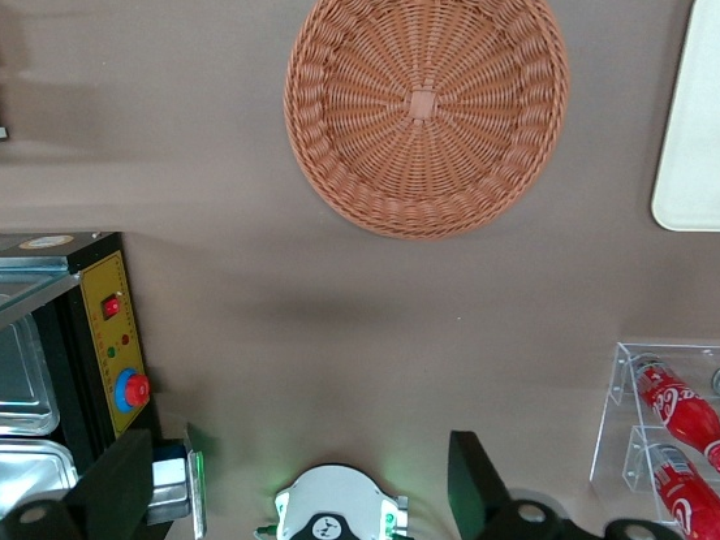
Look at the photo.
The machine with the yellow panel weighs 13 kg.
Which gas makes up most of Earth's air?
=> Nitrogen makes up most of Earth's air.
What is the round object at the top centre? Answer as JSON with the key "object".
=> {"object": "woven wicker basket"}
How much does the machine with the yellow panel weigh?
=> The machine with the yellow panel weighs 13 kg.
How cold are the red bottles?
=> I can't tell their temperature from a photo.
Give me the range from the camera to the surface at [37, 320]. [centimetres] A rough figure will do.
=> 57 cm
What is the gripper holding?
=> The gripper doesn't appear to be holding anything.
